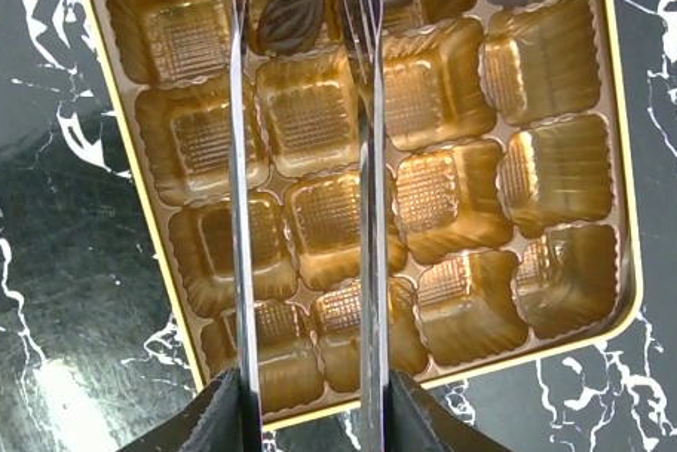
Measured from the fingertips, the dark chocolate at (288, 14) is 15.7 centimeters away.
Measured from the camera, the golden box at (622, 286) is 23.7 centimeters away.
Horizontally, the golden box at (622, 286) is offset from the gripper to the right.
